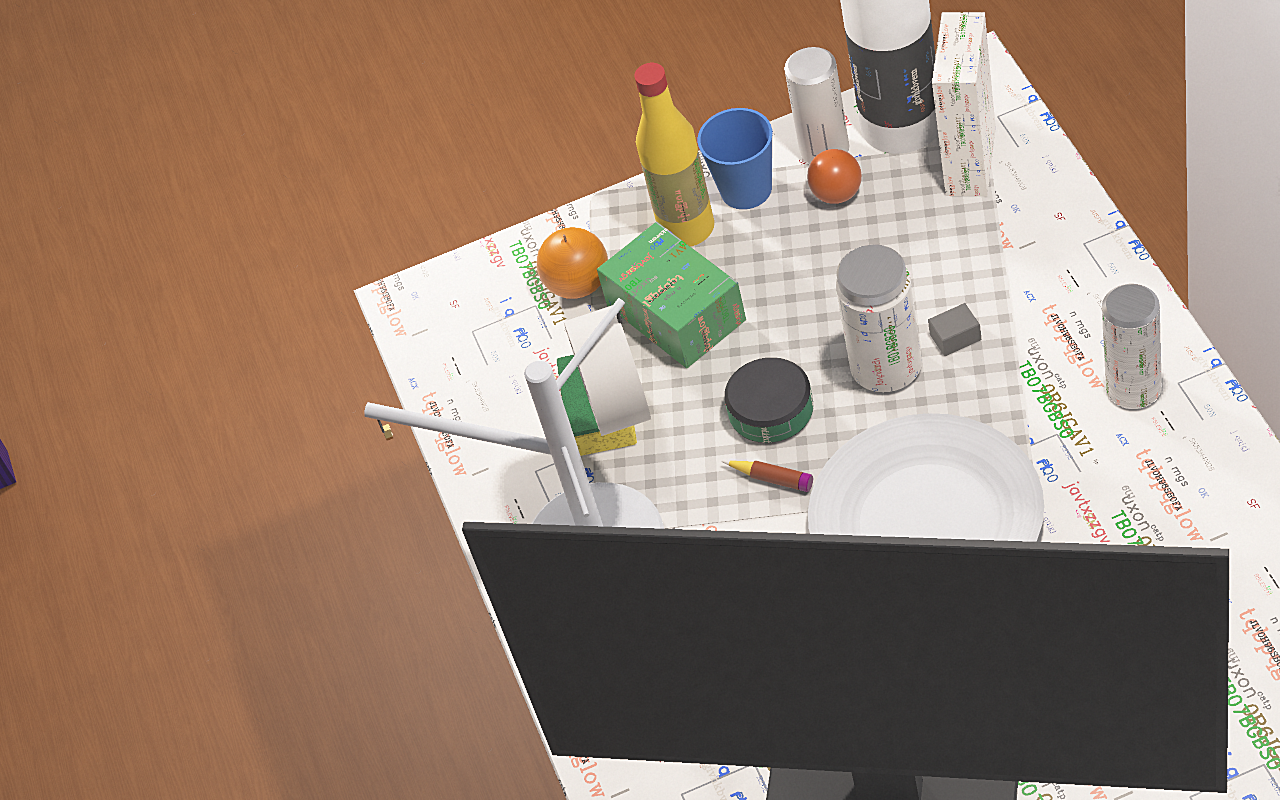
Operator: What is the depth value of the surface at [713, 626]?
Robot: The camera is 2.1 m from the surface at [713, 626].
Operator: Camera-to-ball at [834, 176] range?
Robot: 2.7 m from the camera.
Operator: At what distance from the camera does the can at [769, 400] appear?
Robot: 2.6 m.
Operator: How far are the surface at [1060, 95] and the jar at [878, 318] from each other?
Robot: Somewhere around 1.3 m.
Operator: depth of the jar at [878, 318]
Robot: I'd estimate 2.5 m.
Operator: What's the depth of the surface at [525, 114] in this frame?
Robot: Around 3.8 m.
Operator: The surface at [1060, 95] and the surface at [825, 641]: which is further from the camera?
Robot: The surface at [1060, 95] is farther.
